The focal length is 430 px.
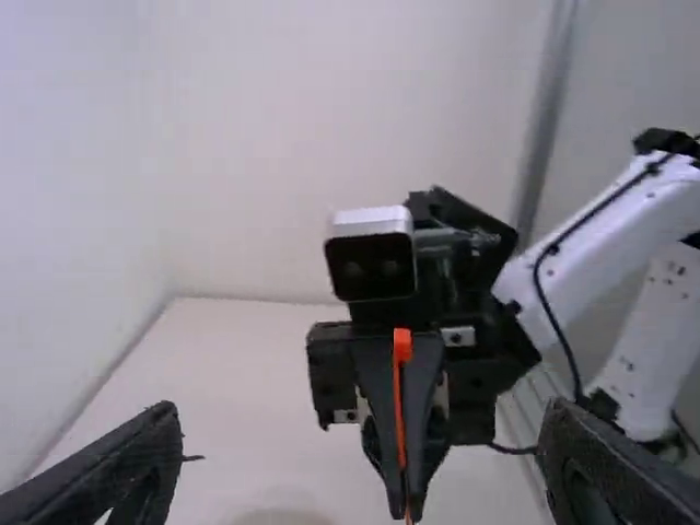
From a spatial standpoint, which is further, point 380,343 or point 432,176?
point 432,176

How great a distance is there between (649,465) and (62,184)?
2.471 ft

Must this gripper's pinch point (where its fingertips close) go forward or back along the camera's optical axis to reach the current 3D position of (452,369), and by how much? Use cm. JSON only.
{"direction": "forward", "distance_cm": 13.8}

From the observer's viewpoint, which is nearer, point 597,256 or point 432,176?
point 597,256

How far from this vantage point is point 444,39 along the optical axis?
2.663 feet

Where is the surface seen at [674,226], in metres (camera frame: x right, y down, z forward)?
(0.243, -0.031, 0.326)

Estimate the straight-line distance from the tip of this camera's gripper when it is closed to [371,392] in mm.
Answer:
100

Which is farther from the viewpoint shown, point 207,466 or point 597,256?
point 207,466

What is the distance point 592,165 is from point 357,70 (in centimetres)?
49.6

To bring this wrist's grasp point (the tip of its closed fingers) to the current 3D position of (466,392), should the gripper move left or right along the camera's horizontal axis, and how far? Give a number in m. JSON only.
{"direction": "right", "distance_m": 0.058}

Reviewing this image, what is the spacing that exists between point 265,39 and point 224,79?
0.361 ft

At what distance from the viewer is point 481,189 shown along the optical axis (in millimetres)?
927

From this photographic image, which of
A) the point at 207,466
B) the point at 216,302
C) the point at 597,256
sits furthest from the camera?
the point at 216,302

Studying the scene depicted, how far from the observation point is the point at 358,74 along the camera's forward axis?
0.836 meters

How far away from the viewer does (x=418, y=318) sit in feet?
0.803

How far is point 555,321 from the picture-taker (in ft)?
1.064

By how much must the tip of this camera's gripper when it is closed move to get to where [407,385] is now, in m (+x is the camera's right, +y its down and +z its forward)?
(0.021, 0.019, 0.097)

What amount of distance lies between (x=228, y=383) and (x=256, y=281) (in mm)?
317

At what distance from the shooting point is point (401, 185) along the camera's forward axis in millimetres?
923

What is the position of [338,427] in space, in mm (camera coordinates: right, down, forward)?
(-33, 251, 666)

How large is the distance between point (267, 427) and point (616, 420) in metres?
0.472

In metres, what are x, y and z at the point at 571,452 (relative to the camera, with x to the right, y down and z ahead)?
(0.040, 0.035, 0.080)

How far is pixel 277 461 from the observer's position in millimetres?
600

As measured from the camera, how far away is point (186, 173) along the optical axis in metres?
0.909

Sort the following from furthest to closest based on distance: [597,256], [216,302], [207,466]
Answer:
[216,302] > [207,466] > [597,256]

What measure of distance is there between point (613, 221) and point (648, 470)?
31.0cm

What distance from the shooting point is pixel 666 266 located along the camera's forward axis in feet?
1.268
